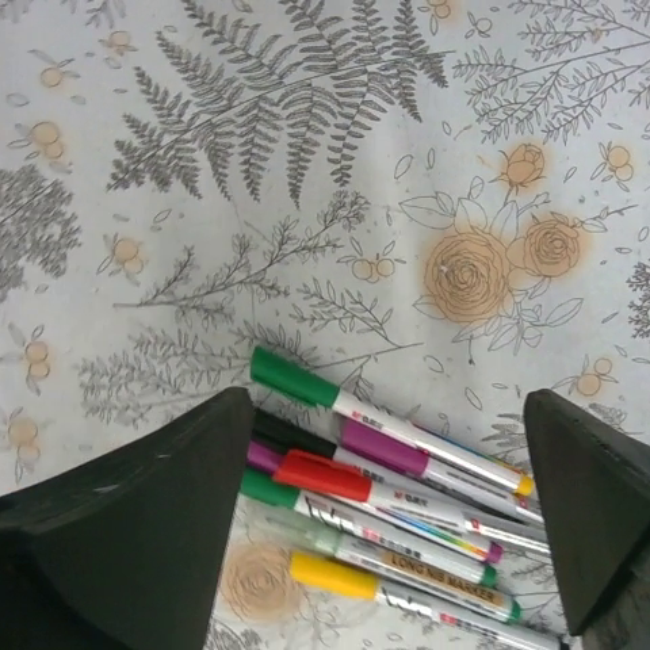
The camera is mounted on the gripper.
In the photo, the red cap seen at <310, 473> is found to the left of the gripper.
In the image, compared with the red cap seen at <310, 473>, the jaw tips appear higher.
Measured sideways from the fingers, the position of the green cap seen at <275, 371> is 4.9 cm to the left.
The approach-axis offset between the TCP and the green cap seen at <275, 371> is 6.9 cm.
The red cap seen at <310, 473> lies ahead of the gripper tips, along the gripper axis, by 3.2 cm.
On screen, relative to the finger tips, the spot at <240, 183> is higher.
